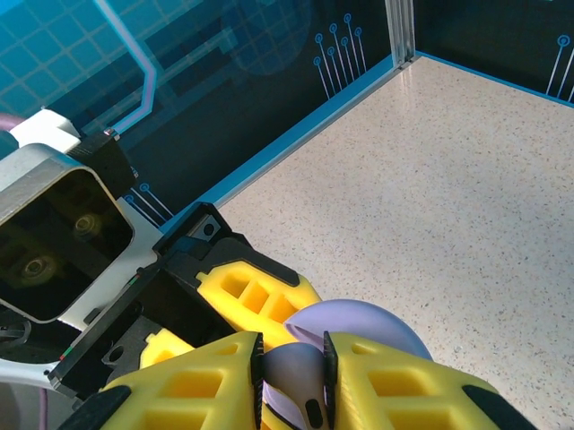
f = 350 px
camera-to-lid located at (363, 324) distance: 9.6 cm.
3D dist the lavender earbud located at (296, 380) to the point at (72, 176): 8.3 cm.
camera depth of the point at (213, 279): 13.3 cm.
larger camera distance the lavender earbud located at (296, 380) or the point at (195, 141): The point at (195, 141).
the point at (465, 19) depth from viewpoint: 64.9 cm.
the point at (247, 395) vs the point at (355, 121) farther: The point at (355, 121).
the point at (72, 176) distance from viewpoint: 10.0 cm.
